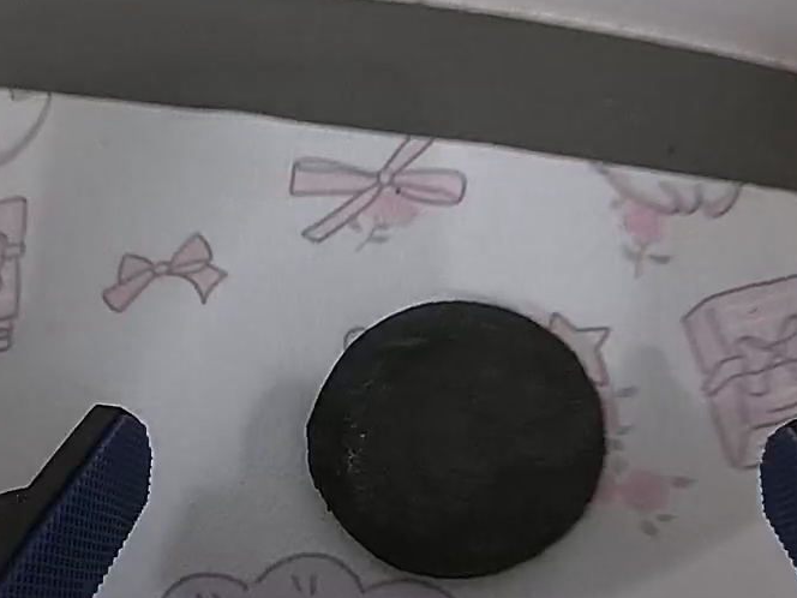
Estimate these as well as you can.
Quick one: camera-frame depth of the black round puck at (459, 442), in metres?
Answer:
Approx. 0.125 metres
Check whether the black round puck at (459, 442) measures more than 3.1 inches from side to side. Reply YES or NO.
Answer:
NO
